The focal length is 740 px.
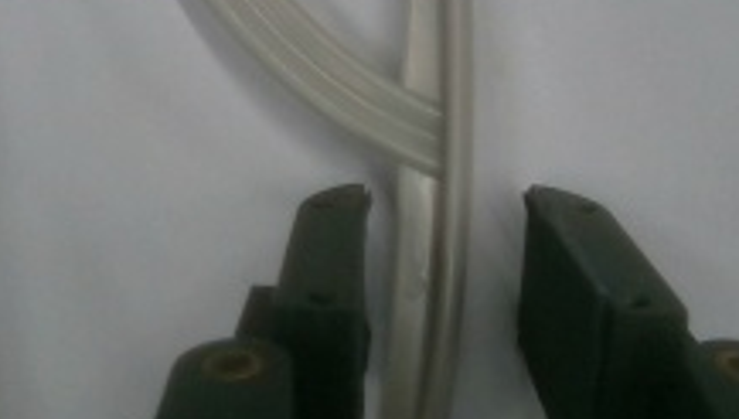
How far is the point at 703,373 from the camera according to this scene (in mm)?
65

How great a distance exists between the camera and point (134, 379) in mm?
108

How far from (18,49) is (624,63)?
9.1 centimetres

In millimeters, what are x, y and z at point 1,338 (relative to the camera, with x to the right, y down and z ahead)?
(-54, 19, 109)

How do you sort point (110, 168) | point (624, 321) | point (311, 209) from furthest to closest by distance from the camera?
point (110, 168) → point (311, 209) → point (624, 321)

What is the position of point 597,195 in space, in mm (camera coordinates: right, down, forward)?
(33, -2, 108)

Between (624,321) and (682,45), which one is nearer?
(624,321)

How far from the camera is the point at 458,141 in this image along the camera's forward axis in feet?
0.341

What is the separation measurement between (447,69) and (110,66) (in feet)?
0.166

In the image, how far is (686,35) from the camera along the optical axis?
10.9cm

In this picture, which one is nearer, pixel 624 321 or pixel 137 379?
pixel 624 321

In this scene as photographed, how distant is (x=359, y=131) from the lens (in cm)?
10.6

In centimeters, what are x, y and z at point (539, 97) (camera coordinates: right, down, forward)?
(2.5, -1.7, 10.9)

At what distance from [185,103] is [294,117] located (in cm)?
1.7

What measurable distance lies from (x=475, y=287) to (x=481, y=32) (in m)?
0.038

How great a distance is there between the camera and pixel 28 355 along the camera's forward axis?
10.9 centimetres

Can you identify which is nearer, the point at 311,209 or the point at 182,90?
the point at 311,209

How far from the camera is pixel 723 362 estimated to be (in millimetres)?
67

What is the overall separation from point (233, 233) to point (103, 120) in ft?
0.085

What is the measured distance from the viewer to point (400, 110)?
10.6 cm

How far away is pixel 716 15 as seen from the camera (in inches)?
4.28

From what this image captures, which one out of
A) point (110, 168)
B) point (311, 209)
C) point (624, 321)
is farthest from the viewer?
point (110, 168)
